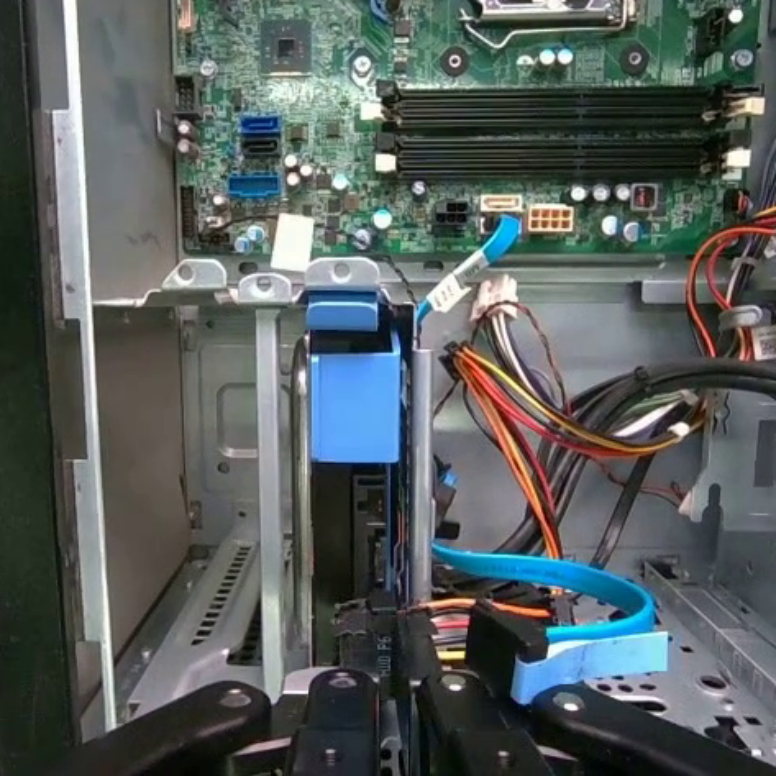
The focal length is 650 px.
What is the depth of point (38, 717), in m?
0.151
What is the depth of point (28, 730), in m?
0.151
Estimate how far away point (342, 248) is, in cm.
28.7
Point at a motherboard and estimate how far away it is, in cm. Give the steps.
Location: (397, 118)
Endpoints: (173, 123), (750, 123)
Apparent span = 750 - 173 = 577 px
Physical span: about 24.0 cm
Depth = focal length * physical span / apparent span = 650 * 24.0 / 577 = 27.0 cm
